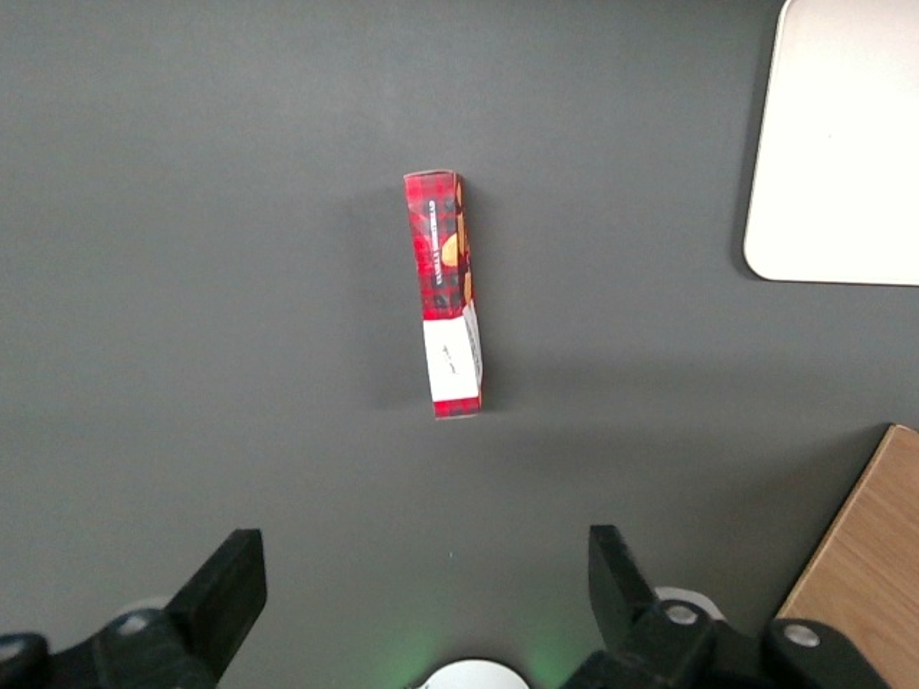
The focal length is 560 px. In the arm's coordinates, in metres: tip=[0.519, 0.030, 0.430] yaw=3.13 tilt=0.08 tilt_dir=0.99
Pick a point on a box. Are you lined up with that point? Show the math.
Box: pixel (432, 190)
Where the gripper would land: (464, 322)
Error right in the image ~ -0.024 m
Error up in the image ~ 0.112 m
Image right, in the arm's axes = (cos(yaw), sin(yaw)) = (cos(3.13), sin(3.13)) = (-1.000, 0.012)
Image up, in the arm's axes = (-sin(yaw), cos(yaw)) = (-0.012, -1.000)
Move = error right * image right + error up * image up = -0.024 * (-1.000, 0.012) + 0.112 * (-0.012, -1.000) = (0.023, -0.112) m
Target = tip + move = (0.519, 0.030) + (0.023, -0.112) = (0.542, -0.082) m
Distance to move = sqrt(0.023**2 + (-0.112)**2) = 0.114 m
Lined up (within 0.02 m)? 0.114 >= 0.02, so no
